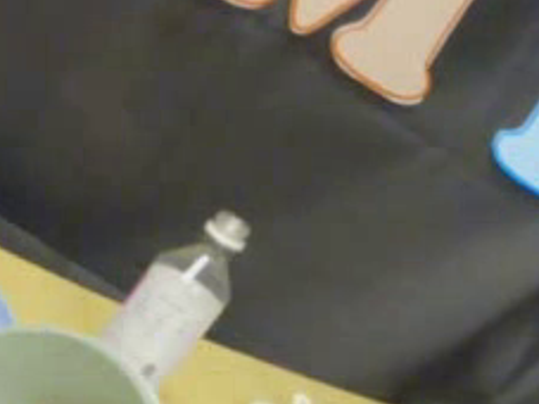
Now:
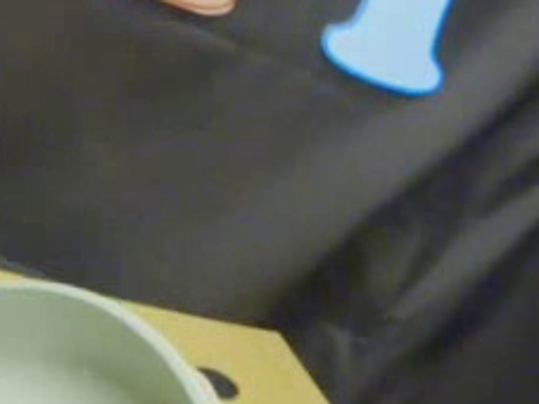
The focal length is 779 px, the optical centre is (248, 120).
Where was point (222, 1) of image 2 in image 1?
[415, 92]
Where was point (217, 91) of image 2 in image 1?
[390, 177]
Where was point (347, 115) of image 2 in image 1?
[501, 215]
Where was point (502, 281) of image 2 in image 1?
out of view
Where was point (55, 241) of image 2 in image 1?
hidden
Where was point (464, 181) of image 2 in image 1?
out of view
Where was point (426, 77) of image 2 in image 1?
out of view
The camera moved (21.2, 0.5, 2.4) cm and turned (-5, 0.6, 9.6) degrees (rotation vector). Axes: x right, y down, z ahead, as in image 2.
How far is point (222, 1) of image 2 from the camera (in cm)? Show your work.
In image 1: (415, 92)
Lens distortion: too large to triangulate
Depth by eye: about 89.5 cm
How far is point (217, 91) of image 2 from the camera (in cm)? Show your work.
In image 1: (390, 177)
Lens distortion: too large to triangulate
Depth by eye: about 91.7 cm
